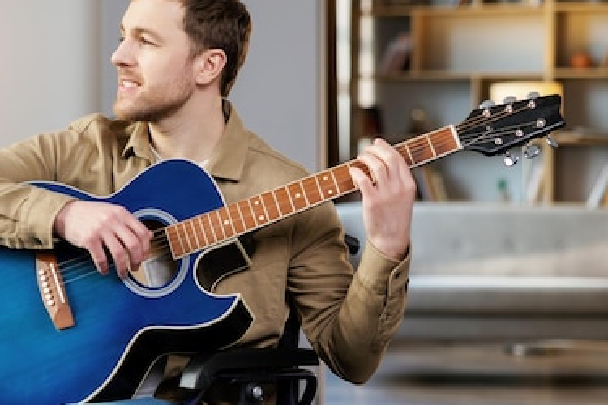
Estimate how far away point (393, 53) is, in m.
8.68
